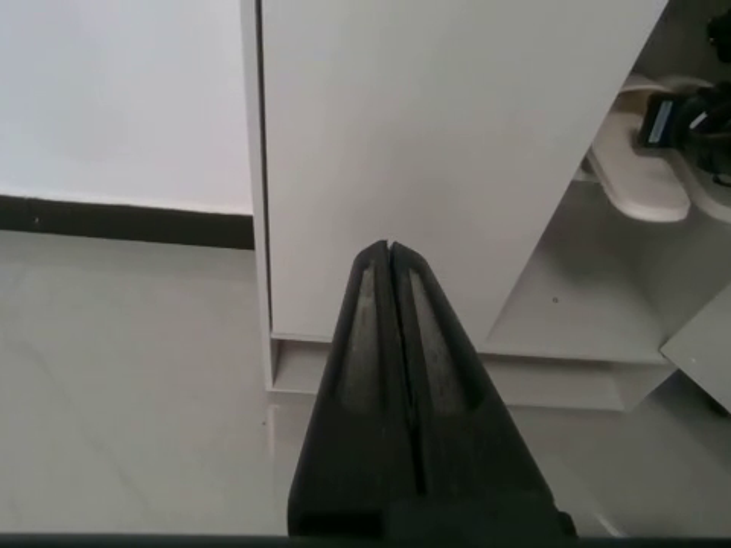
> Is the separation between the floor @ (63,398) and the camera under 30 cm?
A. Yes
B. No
B
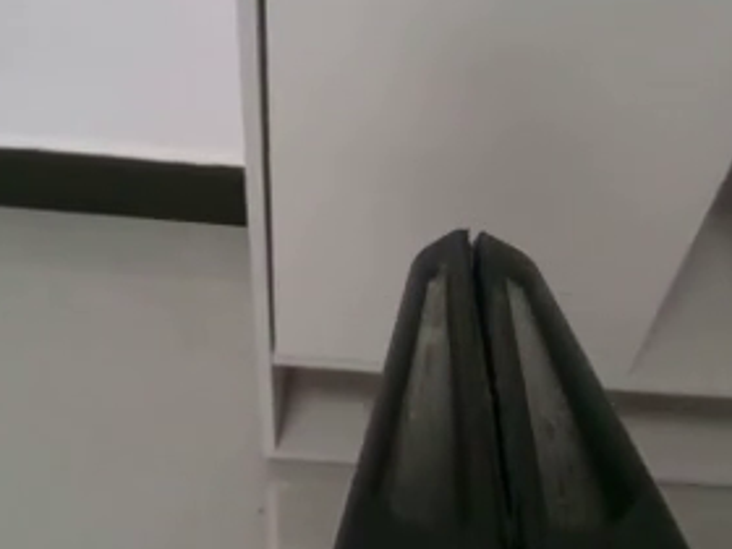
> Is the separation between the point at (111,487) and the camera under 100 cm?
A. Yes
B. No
A
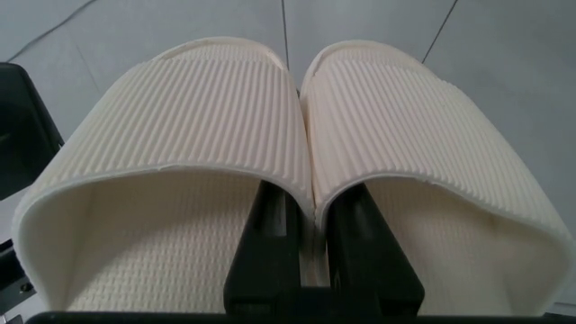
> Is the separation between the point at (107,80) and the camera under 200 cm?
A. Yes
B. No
A
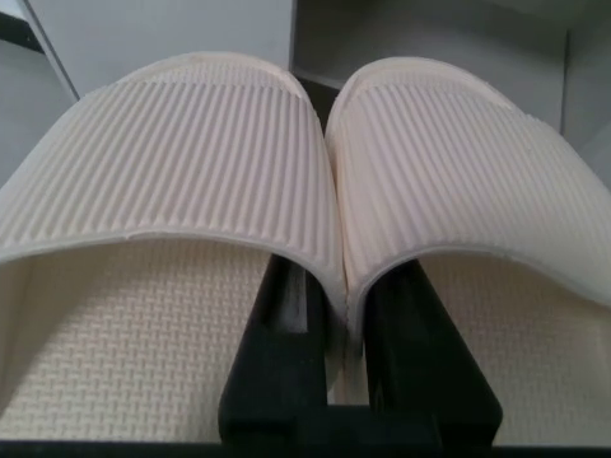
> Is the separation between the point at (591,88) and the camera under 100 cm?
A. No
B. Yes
B
